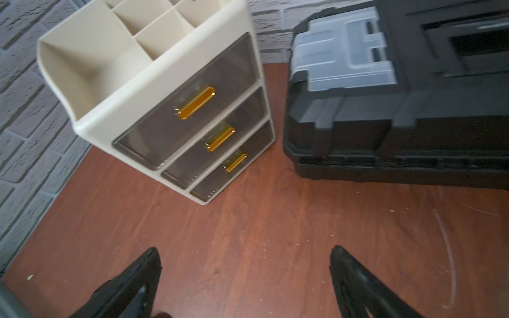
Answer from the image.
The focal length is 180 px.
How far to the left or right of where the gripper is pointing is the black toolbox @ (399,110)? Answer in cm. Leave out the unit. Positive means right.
14
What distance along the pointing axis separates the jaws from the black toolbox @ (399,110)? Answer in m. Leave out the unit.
0.11
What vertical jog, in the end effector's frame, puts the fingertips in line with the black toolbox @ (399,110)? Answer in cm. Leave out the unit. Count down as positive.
-5
